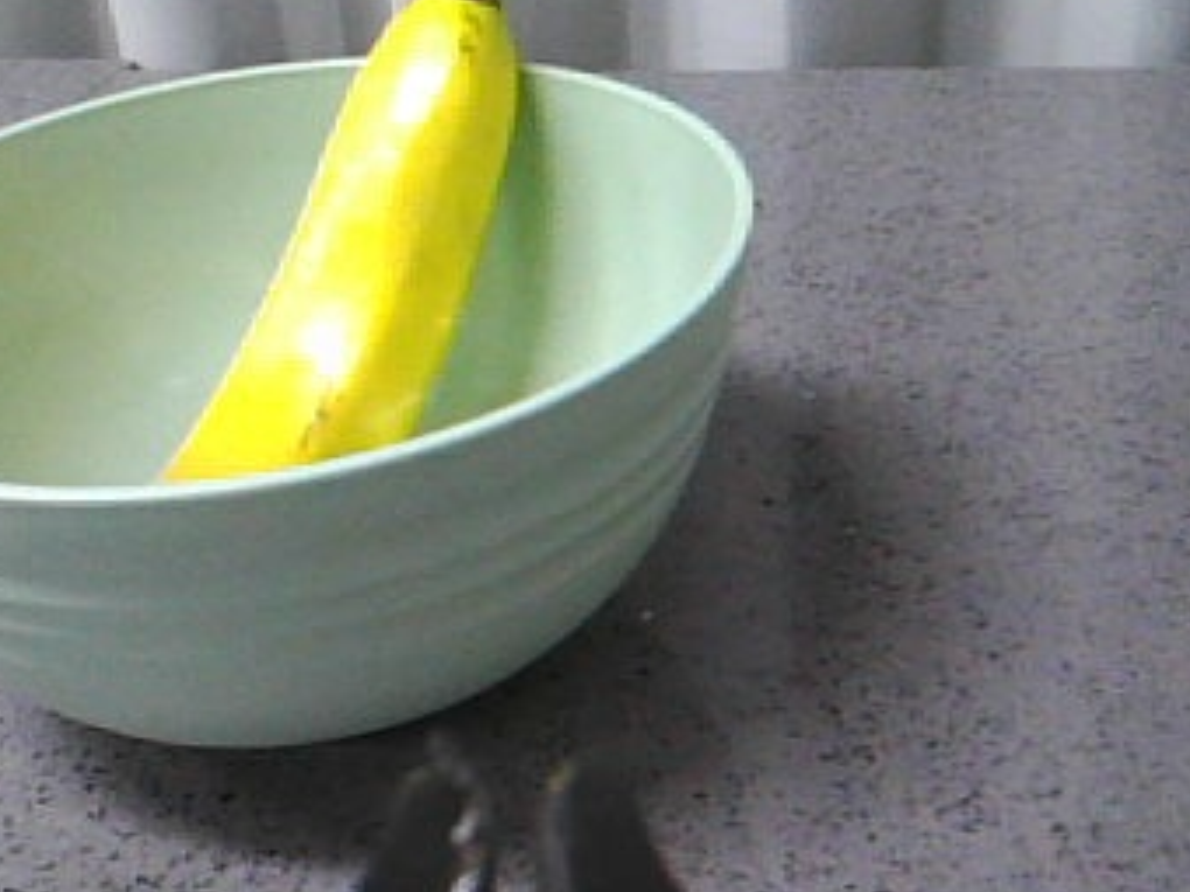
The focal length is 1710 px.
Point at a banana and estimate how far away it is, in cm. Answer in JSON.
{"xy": [351, 334], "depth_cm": 37.7}
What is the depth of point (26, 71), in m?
0.772
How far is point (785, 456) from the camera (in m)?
0.428
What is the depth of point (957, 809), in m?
0.317
